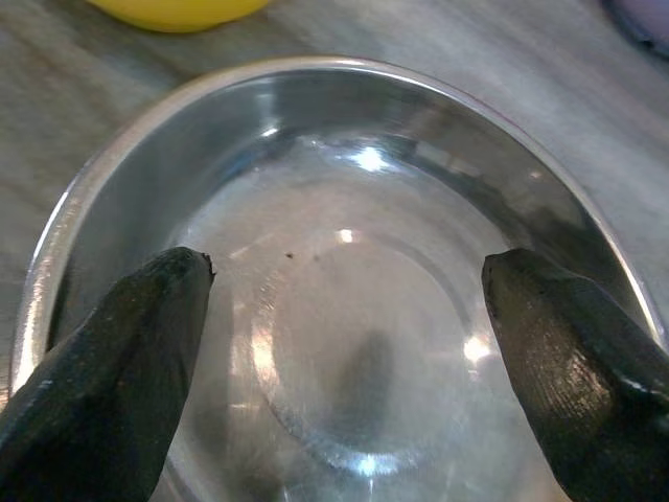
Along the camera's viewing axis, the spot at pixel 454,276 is 15 cm out.
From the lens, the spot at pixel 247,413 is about 11 cm away.
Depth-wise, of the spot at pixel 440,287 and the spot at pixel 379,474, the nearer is the spot at pixel 379,474.
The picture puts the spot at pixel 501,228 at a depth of 16 cm.
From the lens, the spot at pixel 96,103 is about 12 cm away.
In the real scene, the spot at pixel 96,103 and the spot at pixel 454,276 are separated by 12 cm, point to point.
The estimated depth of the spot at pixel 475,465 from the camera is 12 cm.
